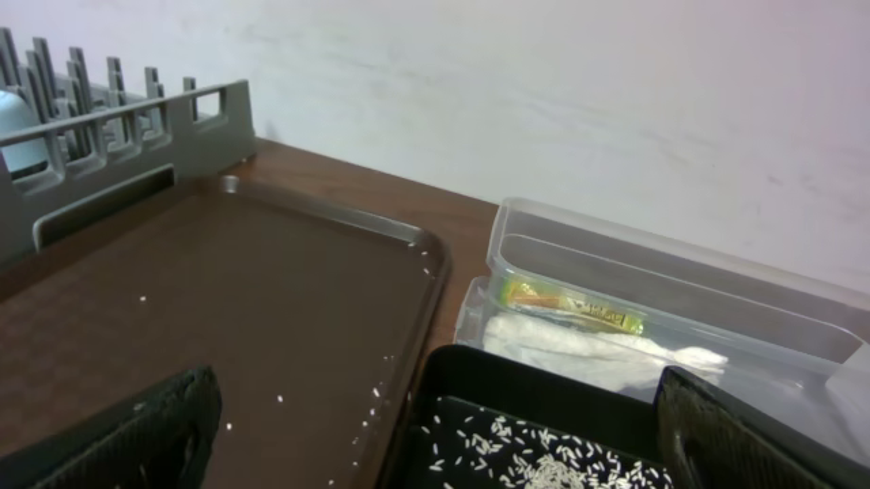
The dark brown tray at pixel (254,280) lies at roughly 37.3 centimetres from the camera.
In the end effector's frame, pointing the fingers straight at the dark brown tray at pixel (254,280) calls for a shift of 15.1 centimetres left and 11.3 centimetres down.
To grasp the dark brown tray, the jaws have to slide left.
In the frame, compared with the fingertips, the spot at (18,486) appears lower.
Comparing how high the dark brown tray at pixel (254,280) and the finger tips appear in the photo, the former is higher.
